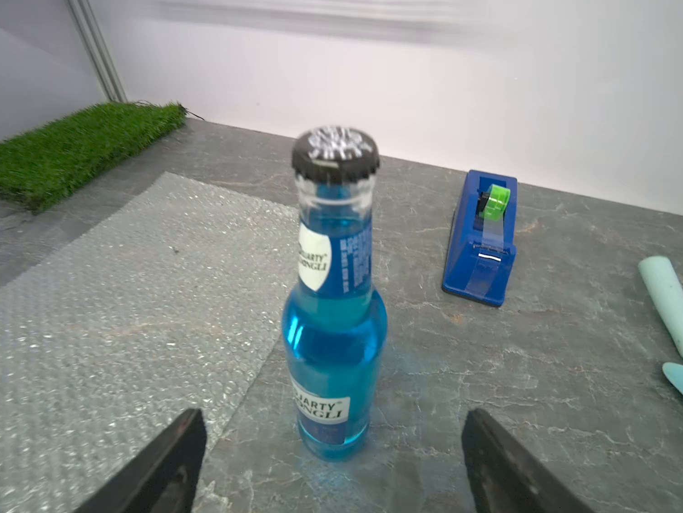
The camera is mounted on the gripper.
From where this photo was taken, how far away is the point at x=381, y=439, in m?
0.233
Checking: how far is the grey desk @ x=553, y=368 from the wine bottle @ x=334, y=348, in m?
0.246
Along the viewing direction, how far away is the point at x=108, y=57, in m?
0.655
Quick one: the grey desk @ x=553, y=368 nearer the lens than the wine bottle @ x=334, y=348? Reply YES or NO.
NO
